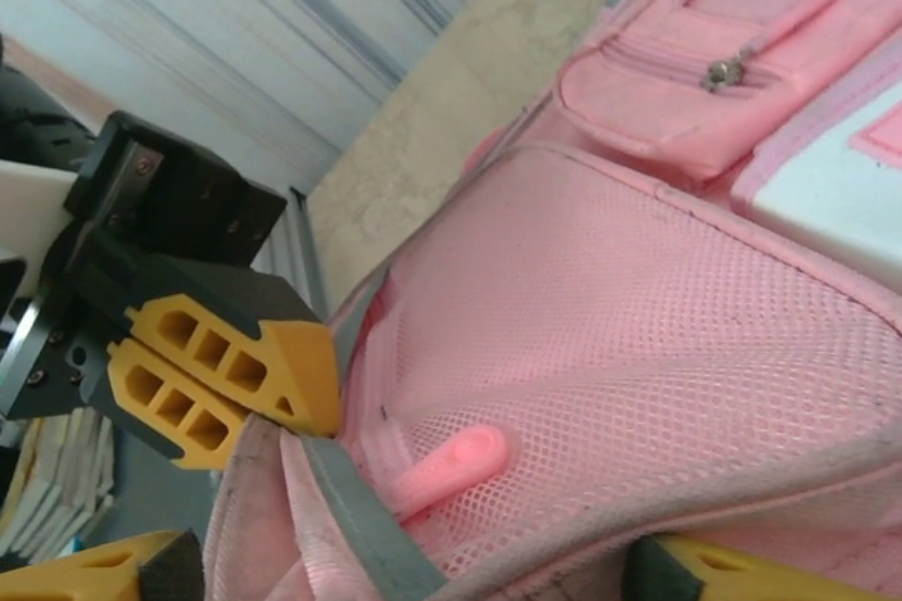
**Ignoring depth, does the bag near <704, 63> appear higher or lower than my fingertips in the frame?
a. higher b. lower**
a. higher

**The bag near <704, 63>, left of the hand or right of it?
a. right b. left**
a. right

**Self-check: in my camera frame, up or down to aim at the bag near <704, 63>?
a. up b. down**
a. up

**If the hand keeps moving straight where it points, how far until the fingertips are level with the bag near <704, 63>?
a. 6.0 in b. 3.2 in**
a. 6.0 in

